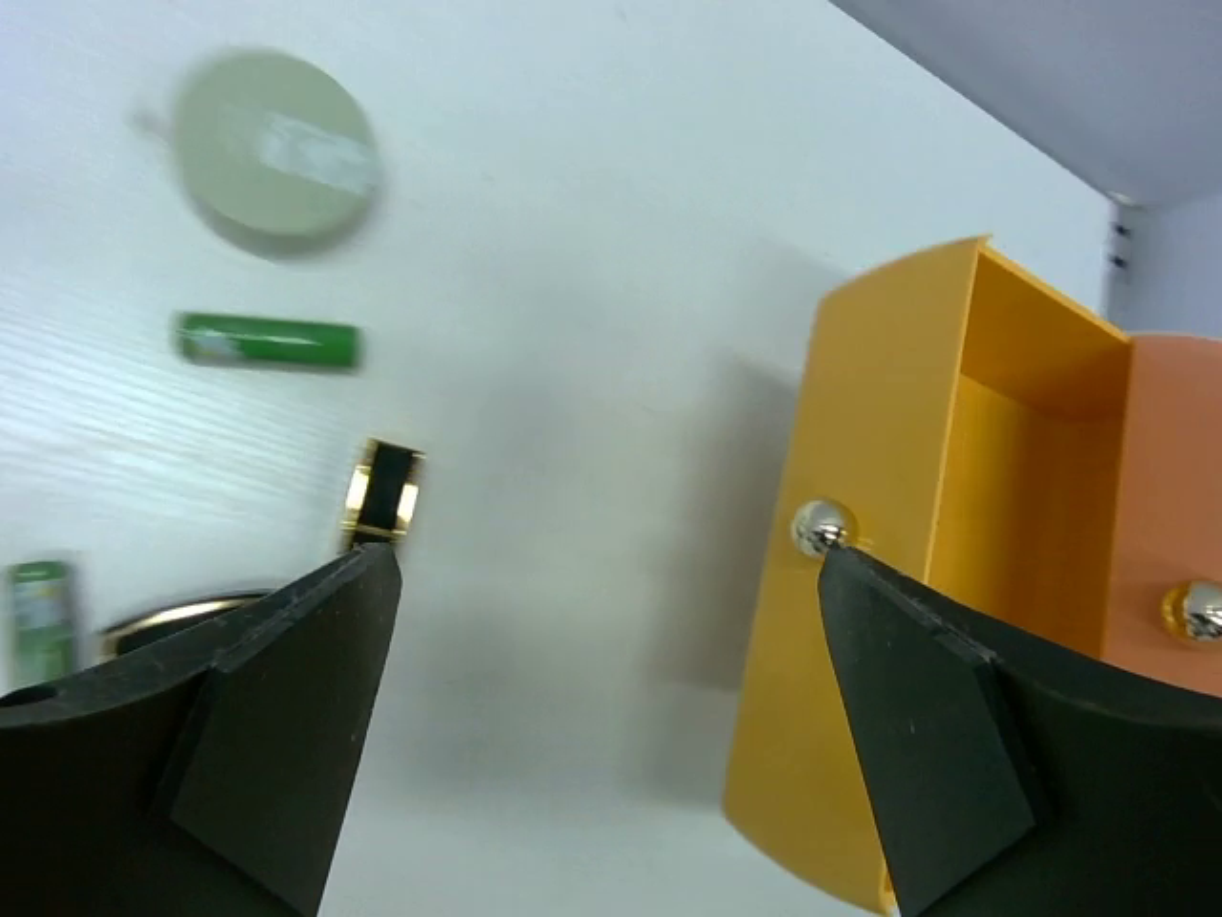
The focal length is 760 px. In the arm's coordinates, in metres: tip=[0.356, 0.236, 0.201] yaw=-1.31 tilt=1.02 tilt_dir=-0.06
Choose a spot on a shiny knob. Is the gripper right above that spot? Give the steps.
Shiny knob: pixel (821, 526)
Going straight down, the gripper lands at: (399, 541)
Gap right in the picture: about 0.120 m
Gap up in the picture: about 0.006 m
Picture right, in the arm's axes = (cos(yaw), sin(yaw)) = (cos(-1.31), sin(-1.31)) = (0.258, -0.966)
Picture up, in the arm's axes = (-sin(yaw), cos(yaw)) = (0.966, 0.258)
Move = gap right * picture right + gap up * picture up = 0.120 * (0.258, -0.966) + 0.006 * (0.966, 0.258) = (0.037, -0.114) m
Goal = tip + move = (0.356, 0.236) + (0.037, -0.114) = (0.393, 0.122) m
Length of the move = sqrt(0.037^2 + (-0.114)^2) = 0.120 m
Lined up (within 0.02 m)? 0.120 >= 0.02, so no
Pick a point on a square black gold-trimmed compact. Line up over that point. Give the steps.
Square black gold-trimmed compact: pixel (384, 488)
Going straight down, the gripper lands at: (399, 541)
Gap right in the picture: about -0.011 m
Gap up in the picture: about 0.022 m
Picture right, in the arm's axes = (cos(yaw), sin(yaw)) = (cos(-1.31), sin(-1.31)) = (0.258, -0.966)
Picture up, in the arm's axes = (-sin(yaw), cos(yaw)) = (0.966, 0.258)
Move = gap right * picture right + gap up * picture up = -0.011 * (0.258, -0.966) + 0.022 * (0.966, 0.258) = (0.018, 0.016) m
Goal = tip + move = (0.356, 0.236) + (0.018, 0.016) = (0.374, 0.252) m
Length of the move = sqrt(0.018^2 + 0.016^2) = 0.024 m
Lined up before the move (within 0.02 m)? 0.024 >= 0.02, so no
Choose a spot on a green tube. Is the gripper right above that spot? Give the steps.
Green tube: pixel (210, 339)
Going straight down, the gripper lands at: (399, 541)
Gap right in the picture: about -0.077 m
Gap up in the picture: about 0.079 m
Picture right, in the arm's axes = (cos(yaw), sin(yaw)) = (cos(-1.31), sin(-1.31)) = (0.258, -0.966)
Picture up, in the arm's axes = (-sin(yaw), cos(yaw)) = (0.966, 0.258)
Move = gap right * picture right + gap up * picture up = -0.077 * (0.258, -0.966) + 0.079 * (0.966, 0.258) = (0.056, 0.095) m
Goal = tip + move = (0.356, 0.236) + (0.056, 0.095) = (0.412, 0.331) m
Length of the move = sqrt(0.056^2 + 0.095^2) = 0.110 m
Lined up (within 0.02 m)? 0.110 >= 0.02, so no
